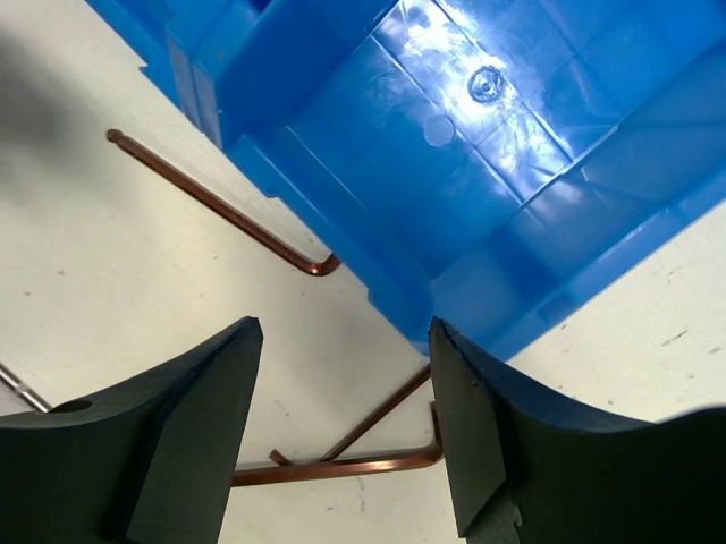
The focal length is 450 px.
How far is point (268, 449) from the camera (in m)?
0.327
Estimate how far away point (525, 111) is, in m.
0.233
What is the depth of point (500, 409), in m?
0.078
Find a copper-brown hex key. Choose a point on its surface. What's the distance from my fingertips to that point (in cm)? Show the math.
Where the fingertips would meet: pixel (344, 328), depth: about 14.9 cm
Copper-brown hex key: pixel (127, 144), depth: about 26.6 cm
Forward = object depth - fingertip depth = 26.6 - 14.9 = 11.7 cm
Right of the fingertips: about -13.6 cm
Down from the fingertips: about -9.8 cm
Distance = sqrt(forward^2 + right^2 + down^2) = sqrt(11.7^2 + (-13.6)^2 + (-9.8)^2) = 20.4 cm
